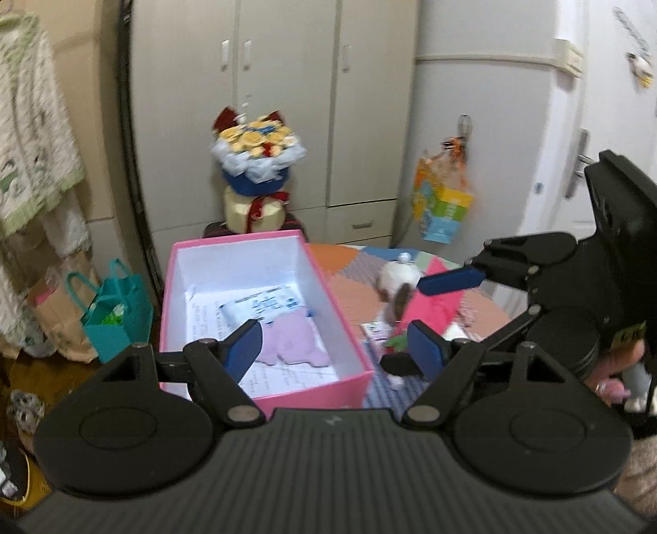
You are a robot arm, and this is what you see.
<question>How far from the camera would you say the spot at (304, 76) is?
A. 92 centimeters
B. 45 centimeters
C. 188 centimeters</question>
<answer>A</answer>
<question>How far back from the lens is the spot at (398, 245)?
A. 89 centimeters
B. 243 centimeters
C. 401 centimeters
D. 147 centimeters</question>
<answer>D</answer>
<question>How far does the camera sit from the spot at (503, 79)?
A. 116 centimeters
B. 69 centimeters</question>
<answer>B</answer>
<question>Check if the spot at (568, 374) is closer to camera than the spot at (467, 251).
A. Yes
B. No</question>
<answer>A</answer>
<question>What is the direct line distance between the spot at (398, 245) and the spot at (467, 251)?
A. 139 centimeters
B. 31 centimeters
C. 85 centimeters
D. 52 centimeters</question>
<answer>D</answer>
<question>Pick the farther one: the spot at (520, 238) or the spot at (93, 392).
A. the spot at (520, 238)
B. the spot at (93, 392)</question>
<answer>A</answer>
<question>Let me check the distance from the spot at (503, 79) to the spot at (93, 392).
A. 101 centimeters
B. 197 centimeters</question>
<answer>A</answer>
